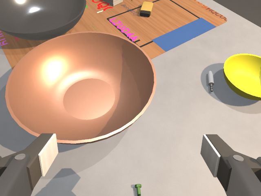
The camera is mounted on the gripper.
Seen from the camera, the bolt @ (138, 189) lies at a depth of 206 mm.
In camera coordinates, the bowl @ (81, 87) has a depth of 288 mm.
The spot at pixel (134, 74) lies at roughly 283 mm from the camera.
